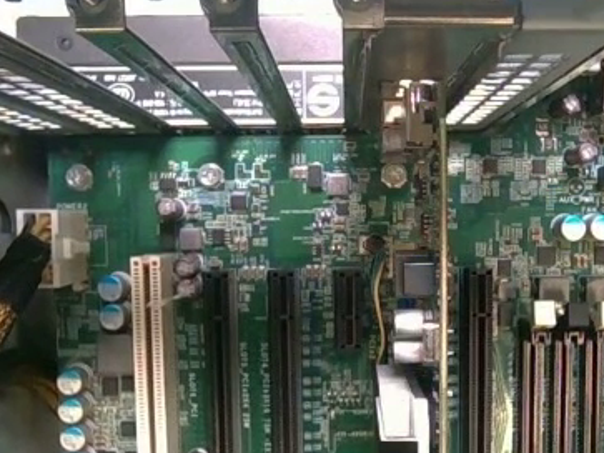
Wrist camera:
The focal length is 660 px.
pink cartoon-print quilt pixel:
Pink cartoon-print quilt not found.
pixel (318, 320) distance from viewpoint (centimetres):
21
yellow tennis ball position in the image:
Yellow tennis ball not visible.
